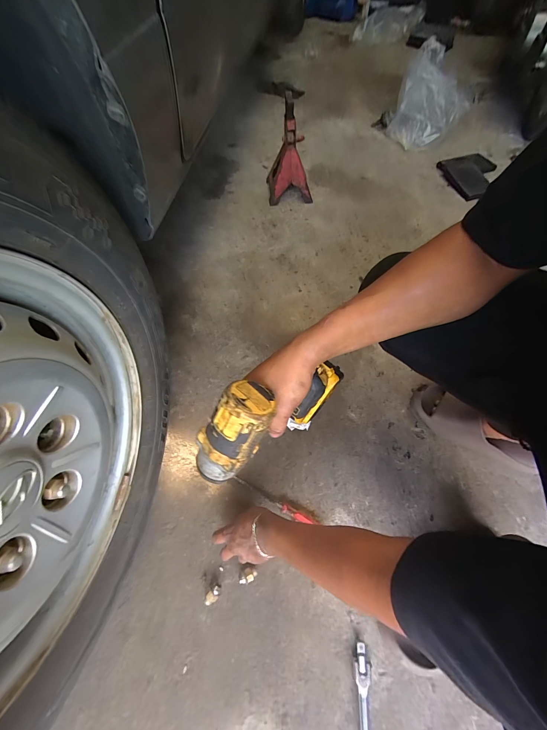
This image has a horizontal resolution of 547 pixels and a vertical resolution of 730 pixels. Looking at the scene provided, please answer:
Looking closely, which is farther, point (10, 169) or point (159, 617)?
point (159, 617)

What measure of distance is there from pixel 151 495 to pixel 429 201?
54.14 inches

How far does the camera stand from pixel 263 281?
912 mm

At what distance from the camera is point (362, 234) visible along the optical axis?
1.027m

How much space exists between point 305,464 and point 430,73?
1.778 m

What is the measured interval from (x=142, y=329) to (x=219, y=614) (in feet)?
1.705

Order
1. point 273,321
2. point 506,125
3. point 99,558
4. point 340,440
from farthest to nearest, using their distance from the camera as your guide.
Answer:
point 506,125, point 273,321, point 340,440, point 99,558

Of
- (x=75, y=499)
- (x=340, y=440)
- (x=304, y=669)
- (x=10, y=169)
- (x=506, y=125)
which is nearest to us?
(x=10, y=169)

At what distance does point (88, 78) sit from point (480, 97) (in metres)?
1.974

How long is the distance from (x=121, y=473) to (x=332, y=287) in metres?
0.747

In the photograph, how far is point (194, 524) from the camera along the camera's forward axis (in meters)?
0.591

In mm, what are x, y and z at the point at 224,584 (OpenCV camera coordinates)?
(-92, 411, 537)

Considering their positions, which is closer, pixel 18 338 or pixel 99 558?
pixel 18 338

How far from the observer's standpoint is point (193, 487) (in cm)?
62.0

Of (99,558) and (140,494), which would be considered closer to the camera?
(99,558)

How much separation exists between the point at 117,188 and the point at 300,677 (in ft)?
2.726

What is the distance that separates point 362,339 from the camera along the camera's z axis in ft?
1.105

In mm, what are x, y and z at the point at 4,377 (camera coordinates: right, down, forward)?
(-224, 10, 238)

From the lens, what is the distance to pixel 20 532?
0.288 metres

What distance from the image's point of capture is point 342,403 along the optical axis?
703 millimetres

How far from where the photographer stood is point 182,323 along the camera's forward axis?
833mm

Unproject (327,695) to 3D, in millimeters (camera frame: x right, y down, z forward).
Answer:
(87, 532, 462)

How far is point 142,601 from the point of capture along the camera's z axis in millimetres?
530
